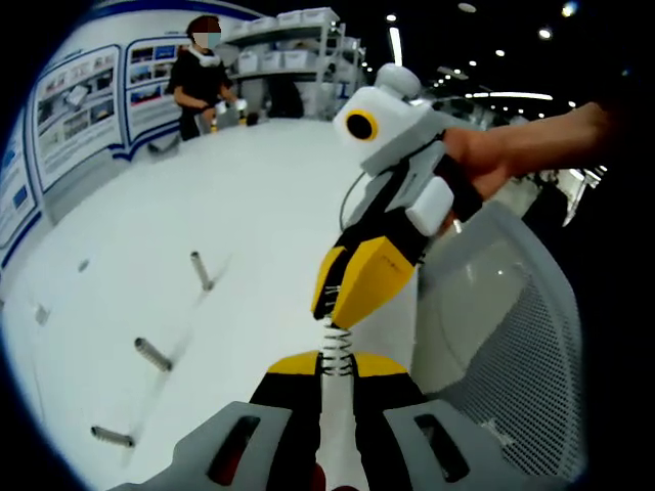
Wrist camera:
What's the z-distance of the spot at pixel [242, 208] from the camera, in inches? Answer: 15.8 inches
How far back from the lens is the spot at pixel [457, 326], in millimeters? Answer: 221 millimeters
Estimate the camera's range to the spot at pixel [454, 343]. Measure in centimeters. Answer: 21.1 centimeters
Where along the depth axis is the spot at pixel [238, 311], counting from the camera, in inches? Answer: 9.2 inches
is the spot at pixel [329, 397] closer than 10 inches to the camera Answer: Yes
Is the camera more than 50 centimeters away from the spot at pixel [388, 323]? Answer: No
